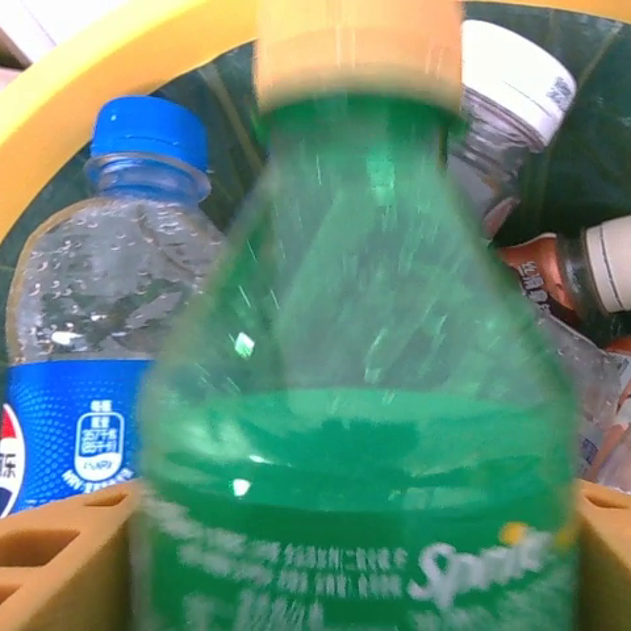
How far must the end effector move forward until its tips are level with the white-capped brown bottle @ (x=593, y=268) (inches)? 3.8 in.
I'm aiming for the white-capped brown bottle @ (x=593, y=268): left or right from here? Right.
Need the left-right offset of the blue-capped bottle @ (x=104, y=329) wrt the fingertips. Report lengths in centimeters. 5.5 cm to the left.
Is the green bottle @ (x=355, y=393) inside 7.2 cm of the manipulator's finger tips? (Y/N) Y.
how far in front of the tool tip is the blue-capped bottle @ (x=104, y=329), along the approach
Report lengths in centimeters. 2.9 cm.
